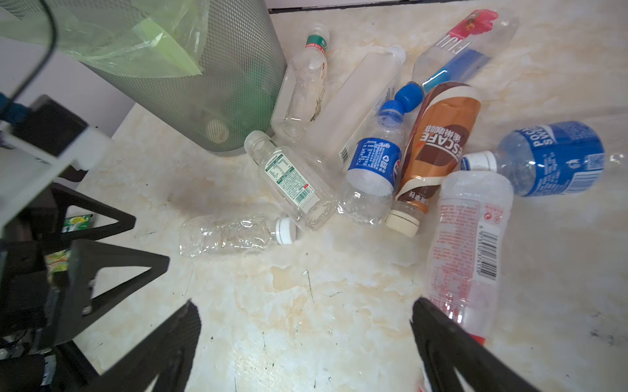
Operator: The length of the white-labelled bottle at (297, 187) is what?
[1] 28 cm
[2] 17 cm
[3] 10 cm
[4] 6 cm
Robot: 2
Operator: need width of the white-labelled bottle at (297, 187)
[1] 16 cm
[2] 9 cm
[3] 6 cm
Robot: 3
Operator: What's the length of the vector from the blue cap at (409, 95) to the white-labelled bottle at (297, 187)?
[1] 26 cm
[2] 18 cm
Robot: 2
